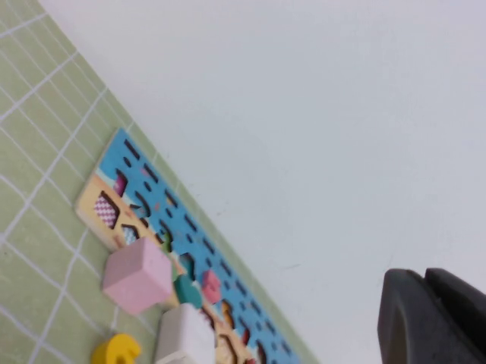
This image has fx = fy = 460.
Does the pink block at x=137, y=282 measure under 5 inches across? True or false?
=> true
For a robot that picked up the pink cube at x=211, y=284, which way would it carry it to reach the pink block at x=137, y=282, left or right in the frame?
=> left
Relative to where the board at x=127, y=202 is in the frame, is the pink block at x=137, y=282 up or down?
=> down
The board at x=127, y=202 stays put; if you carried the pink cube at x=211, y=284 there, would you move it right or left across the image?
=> left
